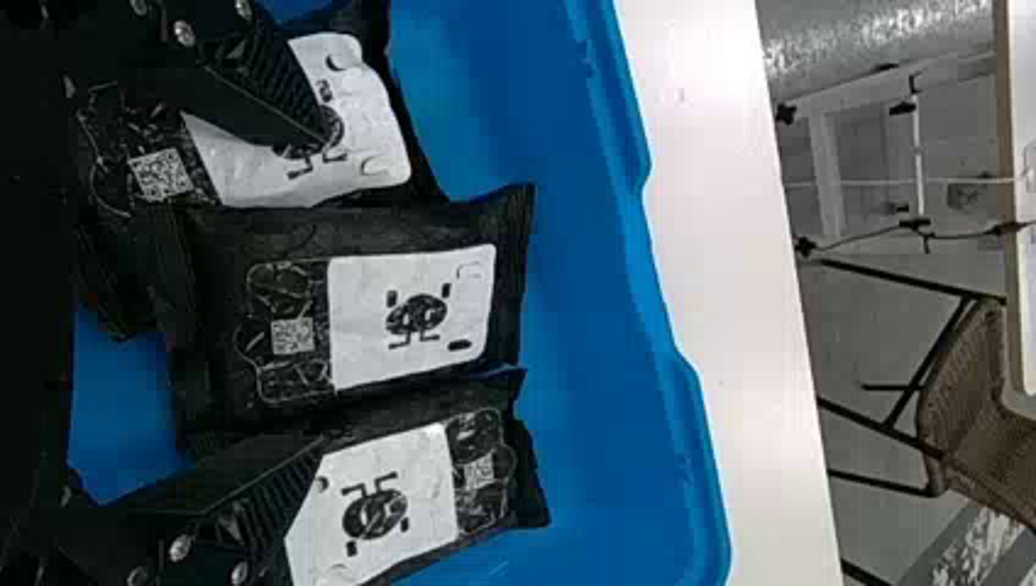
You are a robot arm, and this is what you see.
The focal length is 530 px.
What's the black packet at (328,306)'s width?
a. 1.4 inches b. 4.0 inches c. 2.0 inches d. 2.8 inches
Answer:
d
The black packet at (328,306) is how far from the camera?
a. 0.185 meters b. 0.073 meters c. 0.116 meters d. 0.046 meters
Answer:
a
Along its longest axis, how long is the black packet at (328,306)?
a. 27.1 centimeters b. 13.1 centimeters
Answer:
b
